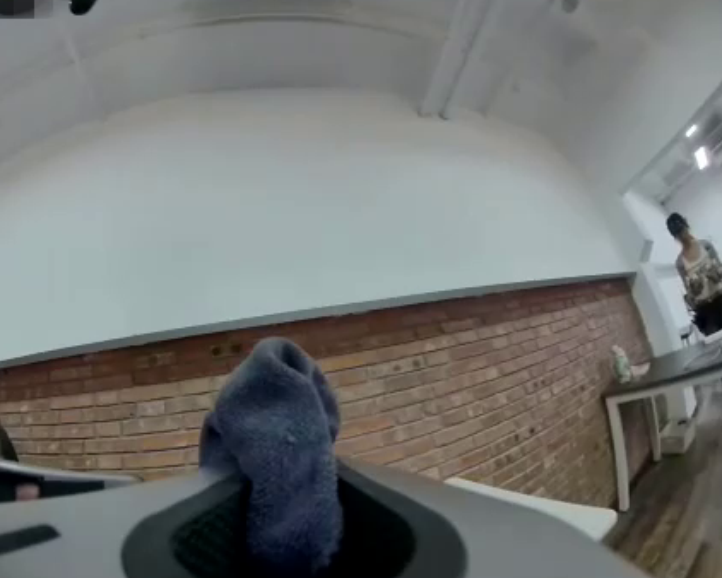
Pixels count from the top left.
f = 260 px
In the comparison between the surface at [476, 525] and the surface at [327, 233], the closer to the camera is the surface at [476, 525].
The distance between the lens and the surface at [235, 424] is 7.1 cm.
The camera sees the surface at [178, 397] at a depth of 67.9 cm.
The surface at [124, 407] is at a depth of 59.5 cm.
